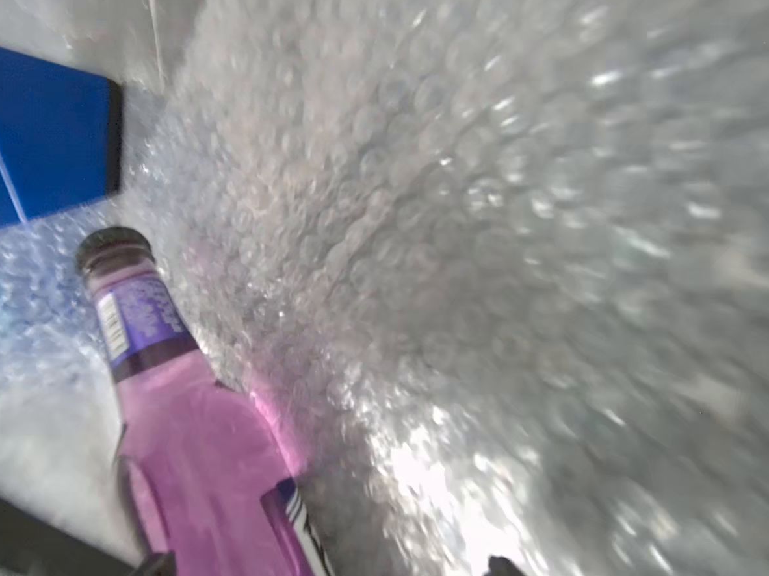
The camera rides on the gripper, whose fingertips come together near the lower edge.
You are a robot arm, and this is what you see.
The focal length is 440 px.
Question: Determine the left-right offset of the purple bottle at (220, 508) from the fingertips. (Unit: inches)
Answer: Left: 1.4 in.

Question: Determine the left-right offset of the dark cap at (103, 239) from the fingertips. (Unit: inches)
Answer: Left: 3.4 in.

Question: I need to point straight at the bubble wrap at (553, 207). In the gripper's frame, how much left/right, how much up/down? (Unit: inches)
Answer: Right: 1.9 in, then up: 2.6 in.

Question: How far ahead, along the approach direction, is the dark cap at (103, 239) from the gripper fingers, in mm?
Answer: Approx. 92 mm.

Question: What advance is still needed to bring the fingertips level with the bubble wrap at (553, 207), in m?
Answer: Approx. 0.038 m.

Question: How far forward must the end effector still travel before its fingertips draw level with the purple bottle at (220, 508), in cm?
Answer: Approx. 3.0 cm.

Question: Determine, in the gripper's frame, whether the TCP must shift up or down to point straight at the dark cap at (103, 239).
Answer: Up.

